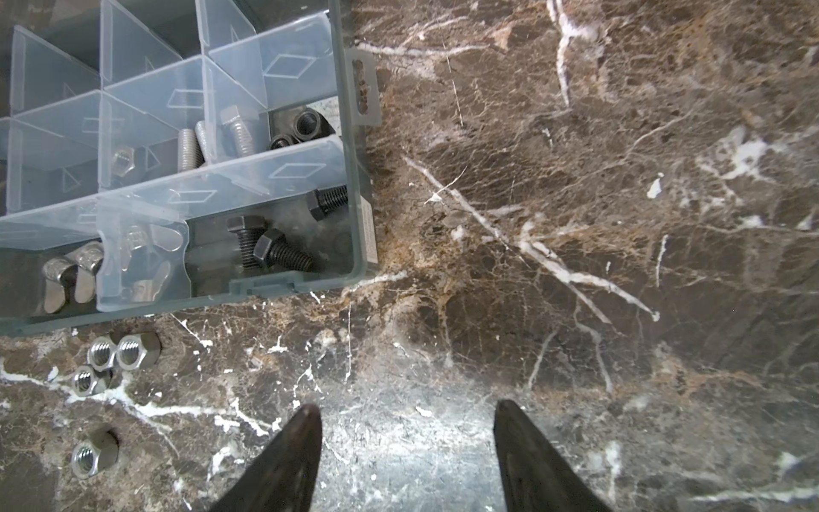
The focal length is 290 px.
From the wrist camera's view, if the gripper slides right, is it moving toward or away from the bolt at pixel column 248, row 226? -> Away from.
If the hex nut at pixel column 103, row 347 swapped spots with whatever lies at the centre of the frame, would the centre item head left or right? -> Left.
If the gripper closed right now aiming at the hex nut at pixel column 103, row 347, on which side of the hex nut at pixel column 103, row 347, from the camera's view, would the gripper close, right or left? -> Right.
